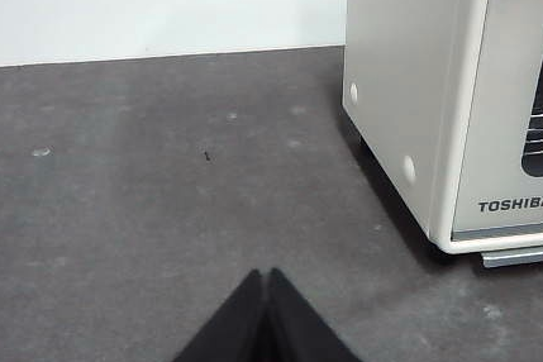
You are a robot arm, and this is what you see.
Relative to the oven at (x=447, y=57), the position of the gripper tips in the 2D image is lower.
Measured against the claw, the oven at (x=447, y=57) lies right.
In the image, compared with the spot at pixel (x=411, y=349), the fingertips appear higher.
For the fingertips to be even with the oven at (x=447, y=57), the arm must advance 17.6 cm.
